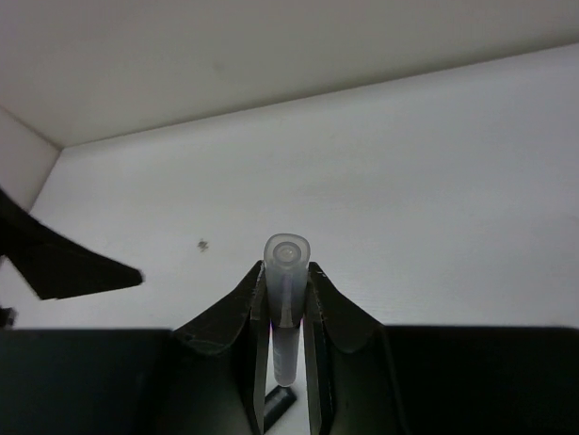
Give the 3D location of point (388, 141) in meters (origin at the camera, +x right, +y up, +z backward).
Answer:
(0.130, 0.099, -0.488)

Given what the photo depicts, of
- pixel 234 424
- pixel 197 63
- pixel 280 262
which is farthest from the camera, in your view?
pixel 197 63

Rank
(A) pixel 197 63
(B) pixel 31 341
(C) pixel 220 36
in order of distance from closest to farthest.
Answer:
(B) pixel 31 341
(C) pixel 220 36
(A) pixel 197 63

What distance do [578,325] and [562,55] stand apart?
329 mm

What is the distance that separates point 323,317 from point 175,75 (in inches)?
24.16

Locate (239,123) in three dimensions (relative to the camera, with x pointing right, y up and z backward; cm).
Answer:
(-8.5, 15.9, -63.0)

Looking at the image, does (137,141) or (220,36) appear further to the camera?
(137,141)

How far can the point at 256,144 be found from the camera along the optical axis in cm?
58.8

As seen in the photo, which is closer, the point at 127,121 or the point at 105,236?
the point at 105,236

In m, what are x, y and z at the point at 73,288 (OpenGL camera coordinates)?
(-0.162, -0.053, -0.275)

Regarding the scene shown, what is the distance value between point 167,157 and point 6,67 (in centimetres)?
32.5

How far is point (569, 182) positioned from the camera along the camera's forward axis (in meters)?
0.37

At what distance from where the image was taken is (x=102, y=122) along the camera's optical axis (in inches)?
29.39

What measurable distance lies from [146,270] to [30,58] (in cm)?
42.4

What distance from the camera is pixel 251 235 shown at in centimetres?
50.1

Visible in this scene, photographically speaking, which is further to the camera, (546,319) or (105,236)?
(105,236)

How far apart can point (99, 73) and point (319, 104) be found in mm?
384

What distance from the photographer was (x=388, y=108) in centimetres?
51.6

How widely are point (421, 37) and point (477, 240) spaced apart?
28.2 cm

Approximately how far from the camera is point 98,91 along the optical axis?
669 mm

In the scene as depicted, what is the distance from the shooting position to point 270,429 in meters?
0.37

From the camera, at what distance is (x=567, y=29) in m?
0.45

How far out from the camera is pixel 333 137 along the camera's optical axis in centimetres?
53.0
